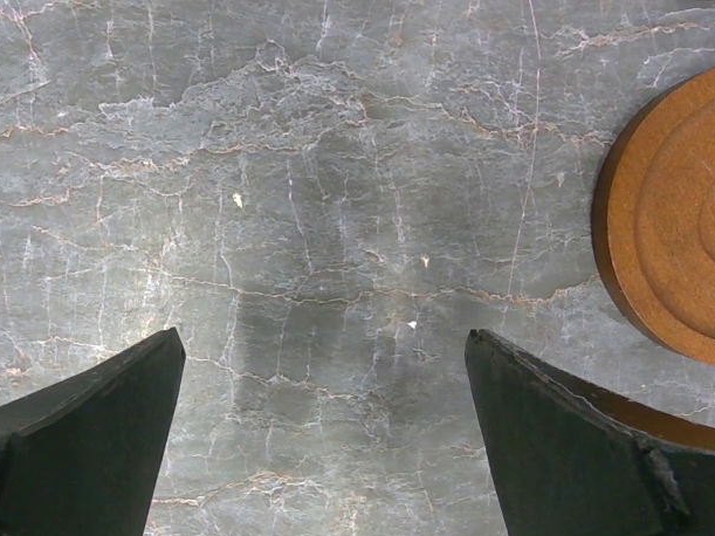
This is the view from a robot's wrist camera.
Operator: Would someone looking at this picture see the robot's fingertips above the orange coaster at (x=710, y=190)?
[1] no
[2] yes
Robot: 1
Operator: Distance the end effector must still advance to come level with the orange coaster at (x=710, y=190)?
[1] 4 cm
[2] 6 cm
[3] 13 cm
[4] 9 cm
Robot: 2
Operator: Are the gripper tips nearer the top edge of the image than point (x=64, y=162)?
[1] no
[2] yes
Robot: 1
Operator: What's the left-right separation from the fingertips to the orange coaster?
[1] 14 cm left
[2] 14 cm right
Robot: 2
